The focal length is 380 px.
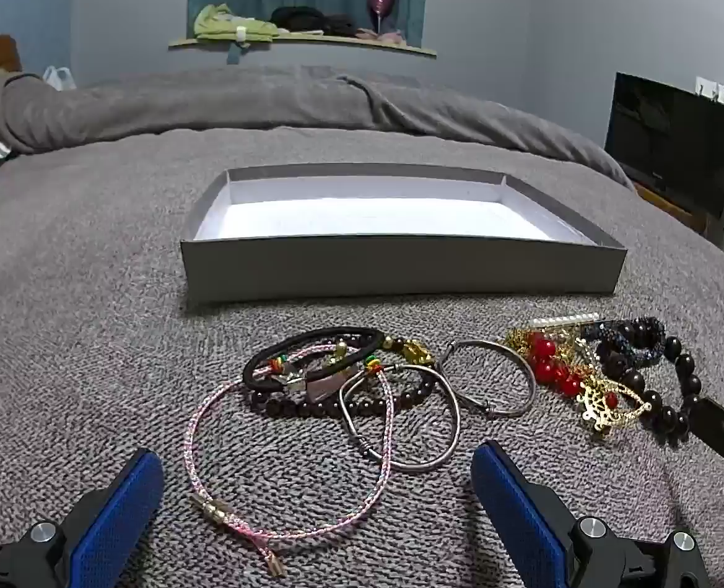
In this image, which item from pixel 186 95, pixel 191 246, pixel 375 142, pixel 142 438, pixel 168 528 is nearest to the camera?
pixel 168 528

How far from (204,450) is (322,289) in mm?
107

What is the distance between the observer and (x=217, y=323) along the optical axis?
17.8cm

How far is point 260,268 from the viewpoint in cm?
18.5

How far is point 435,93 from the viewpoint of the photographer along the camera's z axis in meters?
0.83

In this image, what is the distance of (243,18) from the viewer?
1777 millimetres

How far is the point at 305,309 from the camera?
0.19m

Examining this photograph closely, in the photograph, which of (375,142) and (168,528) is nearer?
(168,528)

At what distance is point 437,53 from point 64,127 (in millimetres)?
2199

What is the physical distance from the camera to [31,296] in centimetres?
18.6

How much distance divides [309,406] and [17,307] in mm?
210

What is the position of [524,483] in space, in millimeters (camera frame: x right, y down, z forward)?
(44, 47, 84)

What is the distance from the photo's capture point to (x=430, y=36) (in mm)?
2027

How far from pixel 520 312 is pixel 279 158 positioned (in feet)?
1.34

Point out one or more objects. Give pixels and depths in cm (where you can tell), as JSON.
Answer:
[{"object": "bed", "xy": [8, 397], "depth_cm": 10.8}, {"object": "small dark bead bracelet", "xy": [317, 408]}]

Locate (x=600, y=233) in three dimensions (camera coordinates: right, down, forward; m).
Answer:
(0.192, -0.055, 0.262)

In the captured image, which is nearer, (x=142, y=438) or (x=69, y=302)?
(x=142, y=438)

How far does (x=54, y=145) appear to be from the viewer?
0.66 meters
